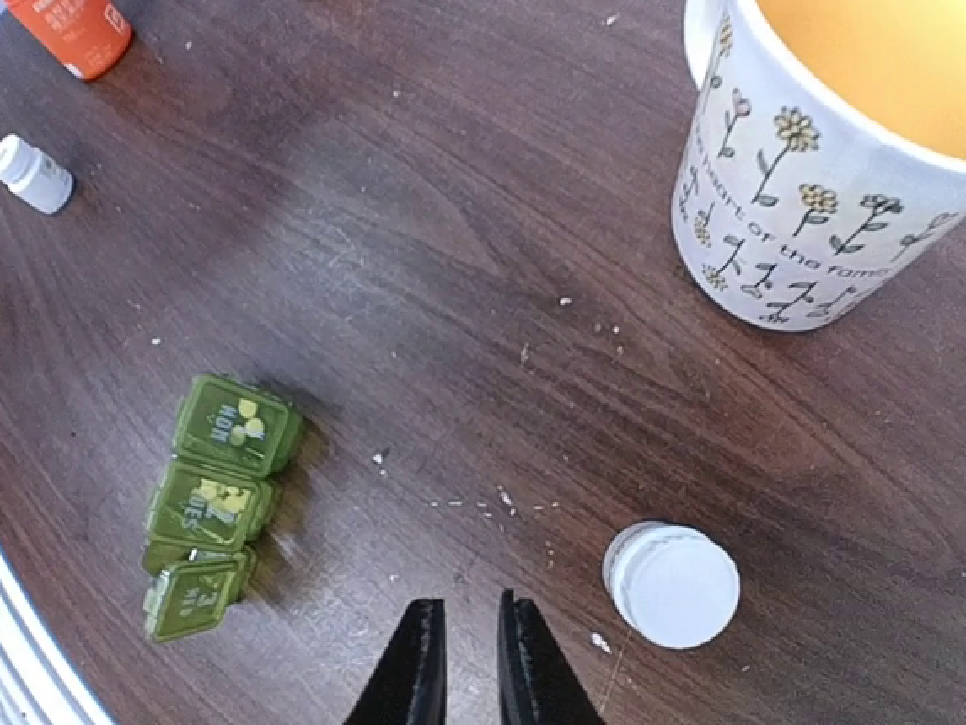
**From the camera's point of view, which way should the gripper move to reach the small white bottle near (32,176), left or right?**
left

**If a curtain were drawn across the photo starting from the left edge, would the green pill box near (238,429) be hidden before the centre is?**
yes

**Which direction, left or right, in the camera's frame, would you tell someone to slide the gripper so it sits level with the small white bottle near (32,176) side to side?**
left

